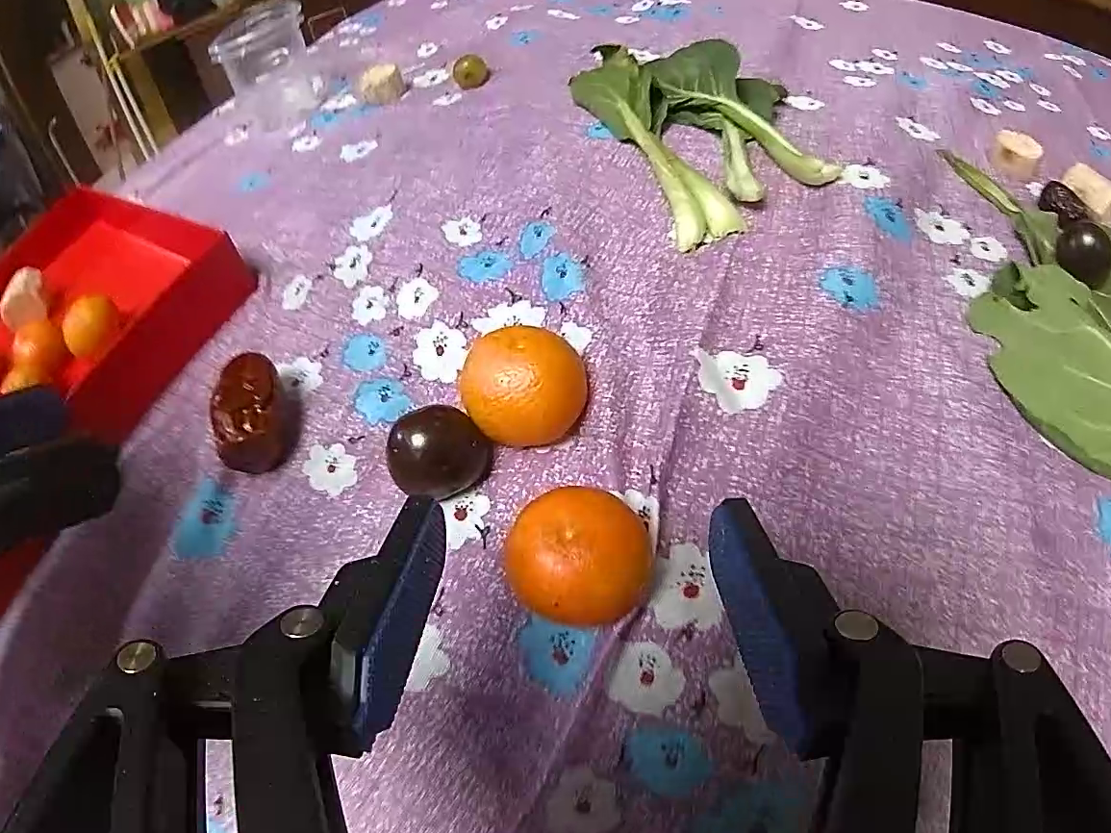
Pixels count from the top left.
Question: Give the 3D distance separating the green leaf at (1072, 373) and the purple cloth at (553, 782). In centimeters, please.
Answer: 20.0

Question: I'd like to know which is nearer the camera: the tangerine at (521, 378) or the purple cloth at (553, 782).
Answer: purple cloth

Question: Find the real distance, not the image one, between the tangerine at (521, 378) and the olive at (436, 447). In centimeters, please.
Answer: 2.9

